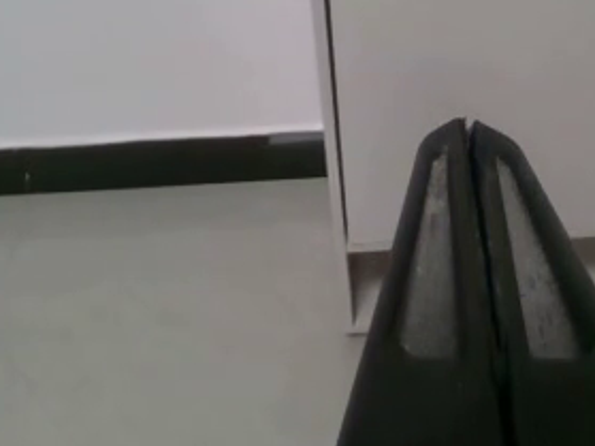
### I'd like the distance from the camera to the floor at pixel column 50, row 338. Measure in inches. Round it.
29 in

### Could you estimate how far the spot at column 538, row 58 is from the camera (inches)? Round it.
18 in

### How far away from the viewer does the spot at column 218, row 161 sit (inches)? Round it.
33 in

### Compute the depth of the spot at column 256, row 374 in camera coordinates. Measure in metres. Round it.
0.69 m

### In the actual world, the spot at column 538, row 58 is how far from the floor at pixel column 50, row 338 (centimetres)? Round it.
54 cm

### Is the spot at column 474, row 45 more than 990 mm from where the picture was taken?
no

